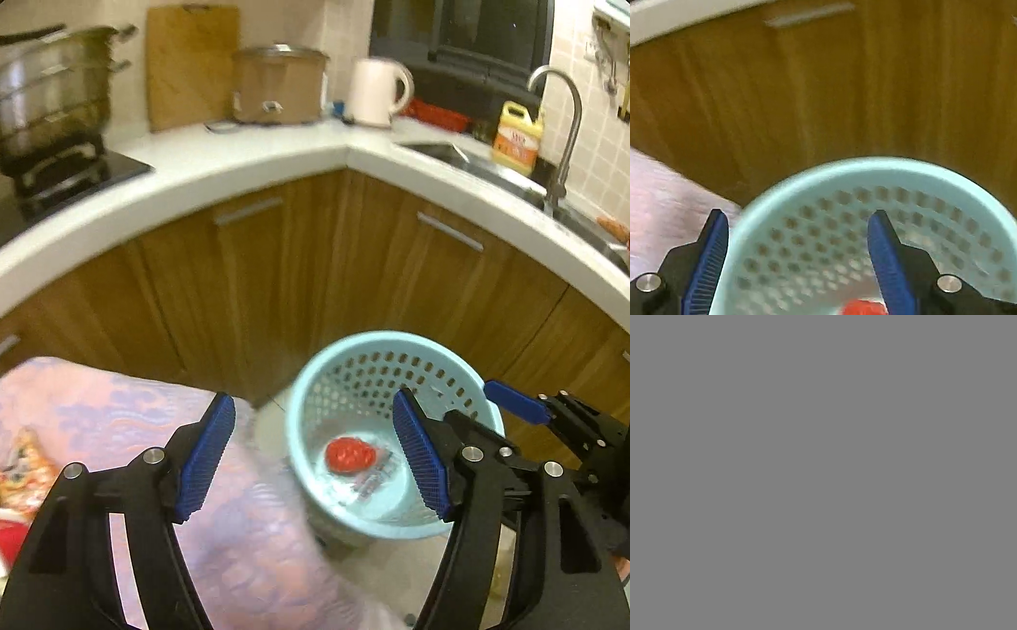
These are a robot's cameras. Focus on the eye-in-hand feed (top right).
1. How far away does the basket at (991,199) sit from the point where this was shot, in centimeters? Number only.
27.1
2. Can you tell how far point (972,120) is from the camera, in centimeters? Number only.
60.2
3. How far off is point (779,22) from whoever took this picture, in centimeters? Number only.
47.9
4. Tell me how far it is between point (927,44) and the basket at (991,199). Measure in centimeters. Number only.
42.0
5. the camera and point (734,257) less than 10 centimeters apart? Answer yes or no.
no
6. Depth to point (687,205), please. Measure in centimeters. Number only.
30.6
